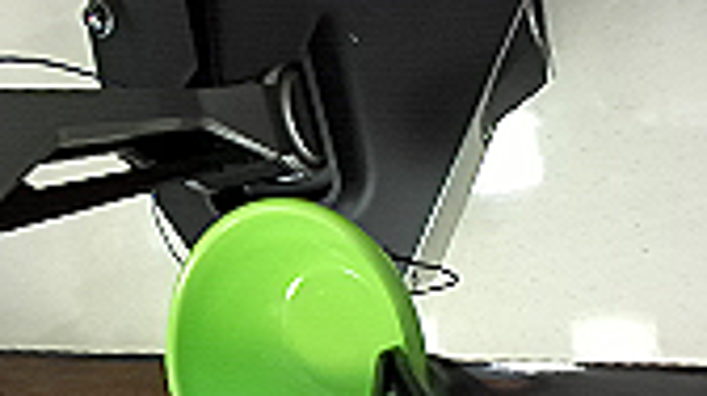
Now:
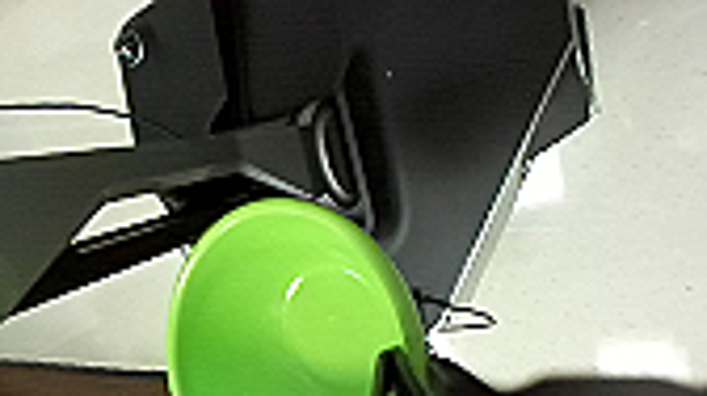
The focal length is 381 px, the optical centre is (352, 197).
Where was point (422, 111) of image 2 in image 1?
[386, 75]
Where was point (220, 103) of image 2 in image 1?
[191, 72]
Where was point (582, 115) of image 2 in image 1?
[540, 78]
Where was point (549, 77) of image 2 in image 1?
[503, 38]
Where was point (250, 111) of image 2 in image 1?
[220, 79]
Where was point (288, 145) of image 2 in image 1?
[253, 104]
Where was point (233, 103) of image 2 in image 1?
[204, 72]
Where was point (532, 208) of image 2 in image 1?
[497, 181]
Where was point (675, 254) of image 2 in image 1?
[632, 219]
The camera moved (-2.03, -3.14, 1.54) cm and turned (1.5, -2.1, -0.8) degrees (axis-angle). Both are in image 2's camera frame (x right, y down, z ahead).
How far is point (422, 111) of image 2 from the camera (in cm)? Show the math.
In image 1: (386, 75)
Lens distortion: small
Corrected for the turn = (386, 75) rotated by (-1.5, 2.1, 0.8) degrees = (401, 86)
Disparity in y = 86 − 111 = -25 px
Pixels from centre = 86 − 197 = -111 px
Depth = (focal length × move down − pixels from centre × move ahead) / disparity = (381 × (-3.14) − (-111) × 1.54) / (-25) = (-1196.34 − (-170.94)) / (-25) = -1025.4 / (-25) = 41.0 cm
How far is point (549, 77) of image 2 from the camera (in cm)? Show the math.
In image 1: (503, 38)
Lens distortion: small
Corrected for the turn = (503, 38) rotated by (-1.5, 2.1, 0.8) degrees = (520, 49)
Disparity in x = 520 − 549 = -29 px
Pixels from centre = 520 − 352 = 168 px
Depth = (focal length × move right − pixels from centre × move ahead) / disparity = (381 × (-2.03) − 168 × 1.54) / (-29) = (-773.43 − 258.72) / (-29) = -1032.15 / (-29) = 35.6 cm
